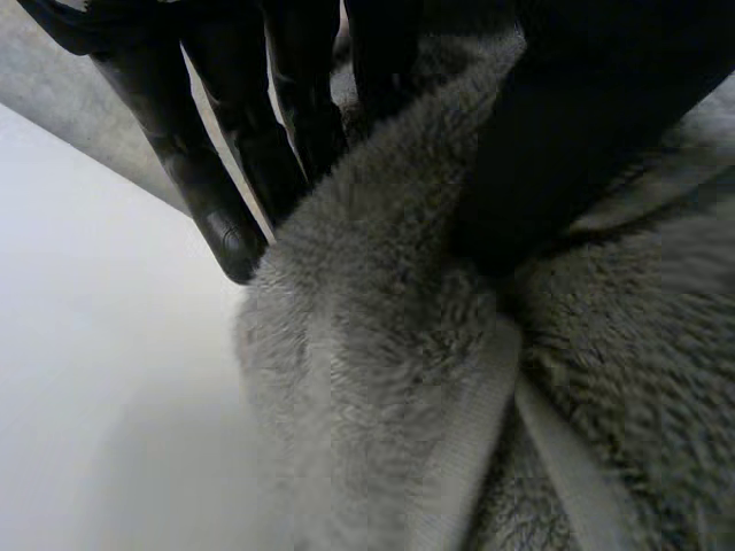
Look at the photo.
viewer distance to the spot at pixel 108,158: 44.0 centimeters
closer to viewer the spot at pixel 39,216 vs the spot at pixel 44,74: The spot at pixel 39,216
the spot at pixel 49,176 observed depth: 38.8 centimeters
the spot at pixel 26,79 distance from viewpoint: 41.1 centimeters
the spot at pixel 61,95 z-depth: 41.9 centimeters
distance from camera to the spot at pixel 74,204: 38.3 centimeters
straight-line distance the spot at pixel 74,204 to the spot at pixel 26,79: 13.7 centimeters
